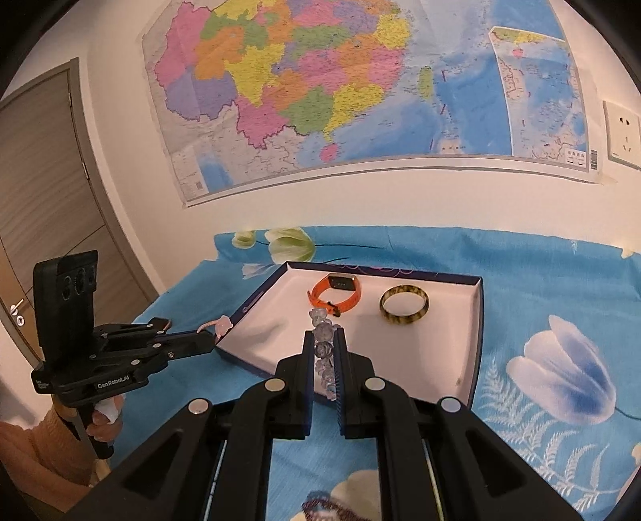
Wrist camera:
Operator: What's the straight distance from point (293, 222) over to point (166, 157)? (Unit: centimetres)
Robot: ~47.9 cm
Operator: Can you tell how much farther the camera is from point (166, 157) than from point (293, 222)? (Unit: centimetres)
Robot: ~7.5 cm
Operator: Point (252, 211) or point (154, 378): which one is nearer the camera?
Robot: point (154, 378)
Operator: Need depth of point (234, 253) from the camera. (Unit: centimetres)
Robot: ~59.0 cm
Operator: Tell which is farther away: point (268, 217) or point (465, 205).
Robot: point (268, 217)
Operator: How far apart, point to point, are point (252, 211) and point (154, 378)? (Unit: centimetres)
Robot: ~39.5 cm
